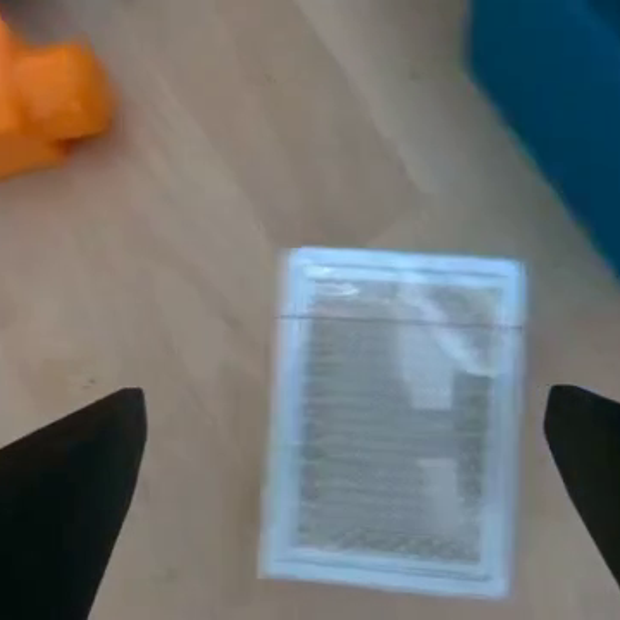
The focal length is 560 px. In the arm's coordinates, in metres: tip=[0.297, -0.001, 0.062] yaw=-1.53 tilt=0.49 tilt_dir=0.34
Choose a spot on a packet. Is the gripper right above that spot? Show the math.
Packet: at (393, 414)
Going straight down, the gripper lands at: (356, 395)
Error right in the picture ≈ 0.011 m
Error up in the picture ≈ -0.005 m
Picture right, in the arm's axes = (cos(yaw), sin(yaw)) = (cos(-1.53), sin(-1.53)) = (0.041, -0.999)
Picture up, in the arm's axes = (-sin(yaw), cos(yaw)) = (0.999, 0.041)
Move = error right · picture right + error up · picture up = 0.011 · (0.041, -0.999) + (-0.005) · (0.999, 0.041) = (-0.005, -0.011) m
Goal = tip + move = (0.297, -0.001) + (-0.005, -0.011) = (0.292, -0.012) m
Length of the move = √((-0.005)² + (-0.011)²) = 0.012 m
Lined up (within 0.02 m)? 0.012 < 0.02, so yes
